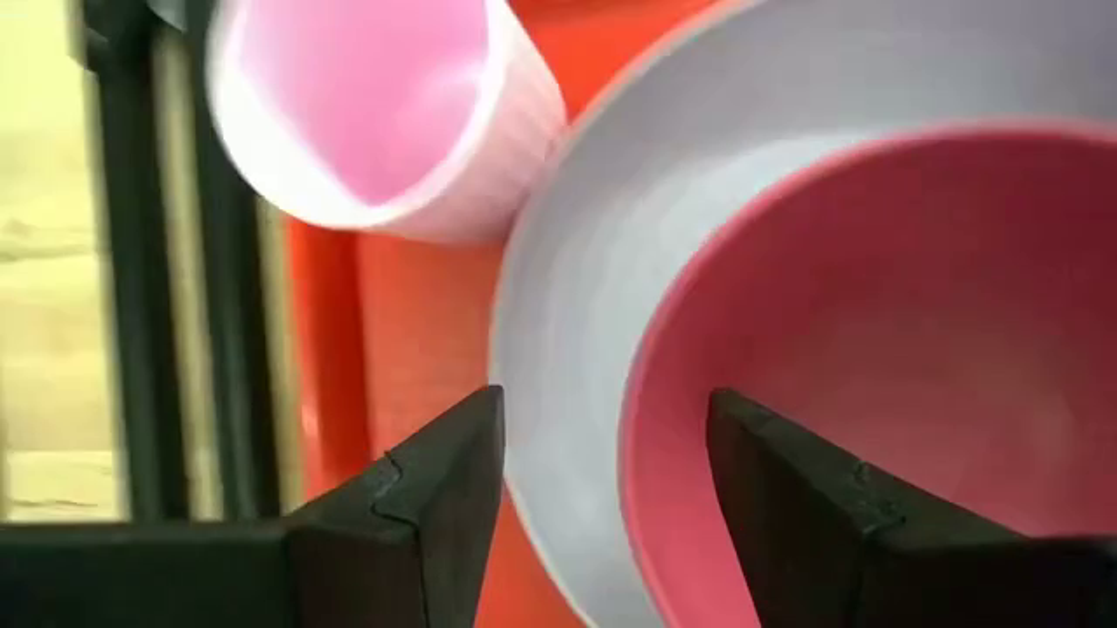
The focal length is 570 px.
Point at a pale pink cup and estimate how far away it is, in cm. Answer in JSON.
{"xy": [377, 105], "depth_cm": 21.6}
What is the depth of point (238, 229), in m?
0.259
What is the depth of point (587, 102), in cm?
22.8
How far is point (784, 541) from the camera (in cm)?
7.6
